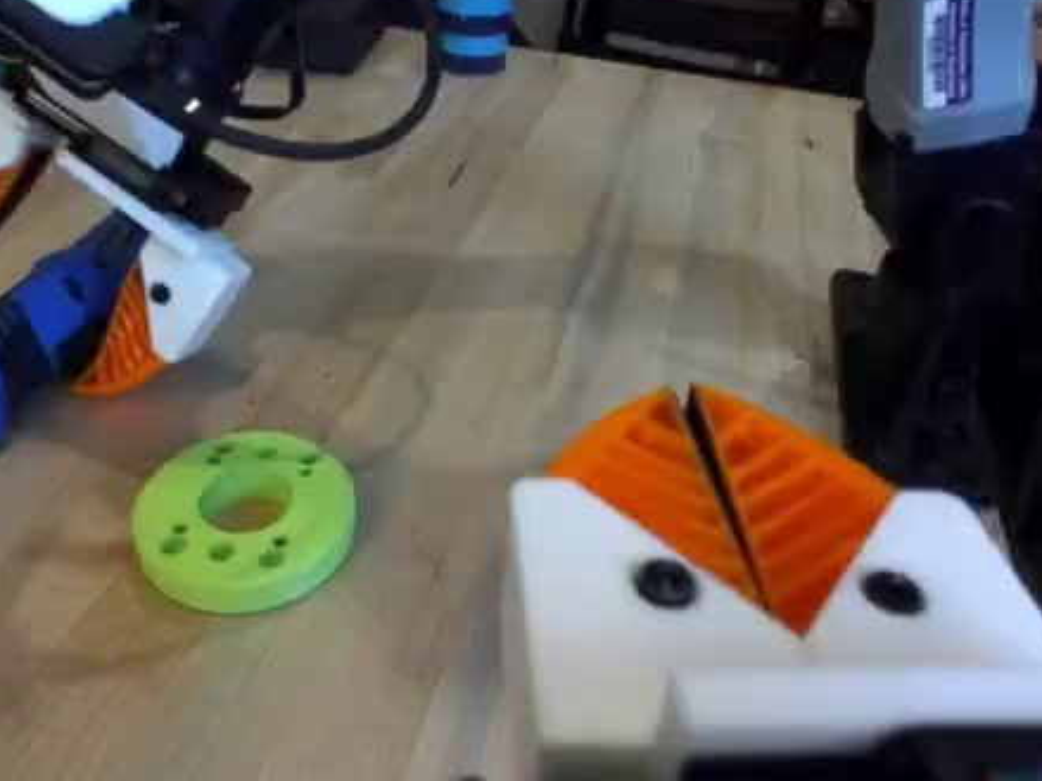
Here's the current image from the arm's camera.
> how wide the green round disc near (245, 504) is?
about 8.8 cm
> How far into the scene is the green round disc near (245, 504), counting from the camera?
about 37.4 cm
